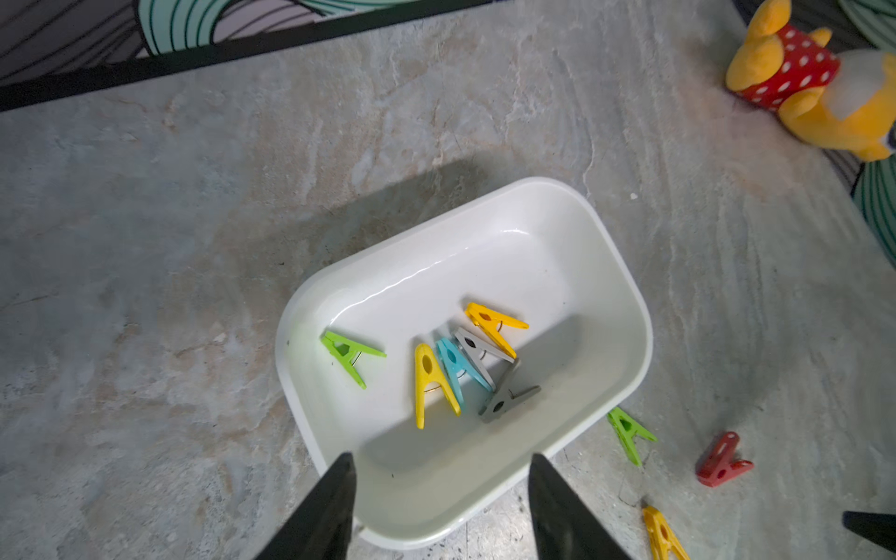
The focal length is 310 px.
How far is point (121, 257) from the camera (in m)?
0.233
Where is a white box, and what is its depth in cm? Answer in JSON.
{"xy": [484, 262], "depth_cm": 28.5}
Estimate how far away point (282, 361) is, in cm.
18.1
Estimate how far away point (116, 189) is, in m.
0.242
